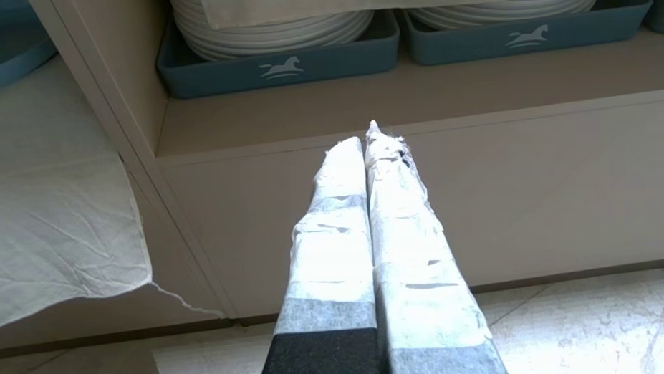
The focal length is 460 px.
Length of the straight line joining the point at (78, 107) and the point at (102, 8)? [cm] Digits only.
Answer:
9.9
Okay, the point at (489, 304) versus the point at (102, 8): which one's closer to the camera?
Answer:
point at (102, 8)
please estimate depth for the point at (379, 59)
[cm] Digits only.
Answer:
45.6
